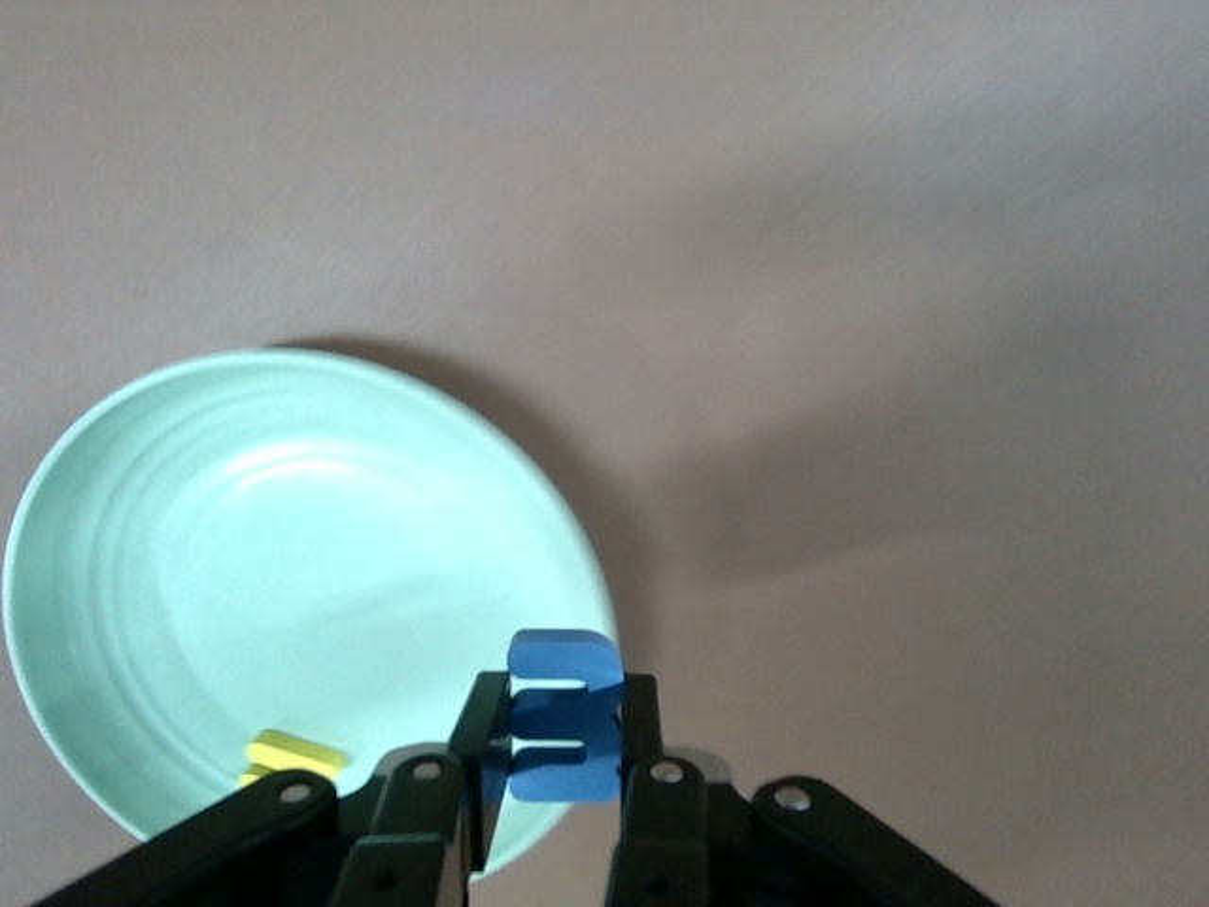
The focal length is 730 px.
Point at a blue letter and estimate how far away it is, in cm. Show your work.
Position in the image: (561, 707)
Opposite edges: (566, 630), (566, 802)
Span in pixels = 802 - 630 = 172 px
True span: about 3.5 cm
Distance from the camera = focal length * true span / span in pixels = 730 * 3.5 / 172 = 14.9 cm
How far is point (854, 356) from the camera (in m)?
0.234
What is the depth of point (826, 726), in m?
0.269
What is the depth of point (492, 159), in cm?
22.2
